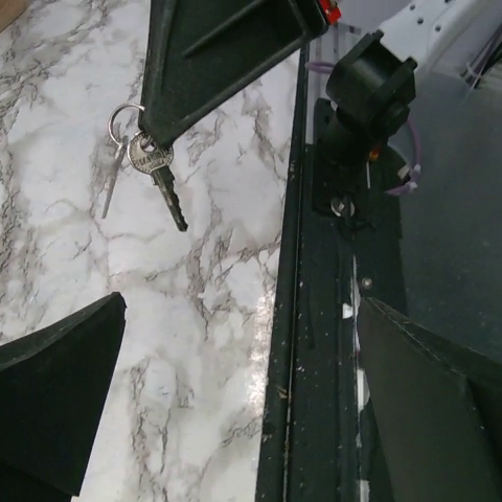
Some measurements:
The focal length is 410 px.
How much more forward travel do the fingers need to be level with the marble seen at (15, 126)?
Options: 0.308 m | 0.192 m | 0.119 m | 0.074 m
0.308 m

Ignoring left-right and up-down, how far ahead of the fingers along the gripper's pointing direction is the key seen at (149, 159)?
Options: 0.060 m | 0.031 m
0.060 m

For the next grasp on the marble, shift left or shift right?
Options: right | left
left

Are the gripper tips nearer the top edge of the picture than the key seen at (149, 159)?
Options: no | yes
no

